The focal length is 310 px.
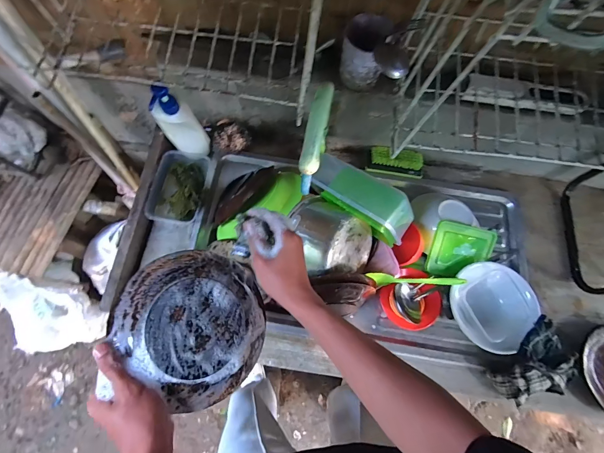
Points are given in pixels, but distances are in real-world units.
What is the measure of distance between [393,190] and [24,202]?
1121 millimetres

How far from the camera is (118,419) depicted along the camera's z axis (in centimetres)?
31.2

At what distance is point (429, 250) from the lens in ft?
2.136

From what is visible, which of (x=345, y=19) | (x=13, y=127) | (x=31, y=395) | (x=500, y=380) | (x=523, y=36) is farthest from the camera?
(x=31, y=395)

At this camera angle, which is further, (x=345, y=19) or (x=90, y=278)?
(x=90, y=278)

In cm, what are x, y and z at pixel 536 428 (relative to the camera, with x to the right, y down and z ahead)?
(101.1, 86.9, 137.7)

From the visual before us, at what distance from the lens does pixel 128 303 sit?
35.9 centimetres

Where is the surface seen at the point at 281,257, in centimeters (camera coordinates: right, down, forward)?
(-2.7, 4.1, 40.1)

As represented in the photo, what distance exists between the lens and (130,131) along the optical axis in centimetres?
100.6

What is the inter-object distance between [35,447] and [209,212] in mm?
1431

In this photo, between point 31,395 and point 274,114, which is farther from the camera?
point 31,395

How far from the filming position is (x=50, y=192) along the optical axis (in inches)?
37.59

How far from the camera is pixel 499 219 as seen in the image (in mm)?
740

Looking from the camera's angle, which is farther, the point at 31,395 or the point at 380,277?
the point at 31,395

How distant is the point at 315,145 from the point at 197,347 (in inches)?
11.98

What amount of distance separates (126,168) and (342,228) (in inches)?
23.16

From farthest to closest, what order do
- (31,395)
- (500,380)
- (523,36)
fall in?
(31,395) → (500,380) → (523,36)

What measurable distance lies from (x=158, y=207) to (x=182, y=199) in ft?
0.260

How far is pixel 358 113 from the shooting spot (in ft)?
2.175

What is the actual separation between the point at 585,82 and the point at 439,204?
0.305 meters

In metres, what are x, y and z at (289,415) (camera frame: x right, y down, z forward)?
(-0.054, 0.813, 1.332)

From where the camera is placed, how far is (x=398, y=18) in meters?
0.524

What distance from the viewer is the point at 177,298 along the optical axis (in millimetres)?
370
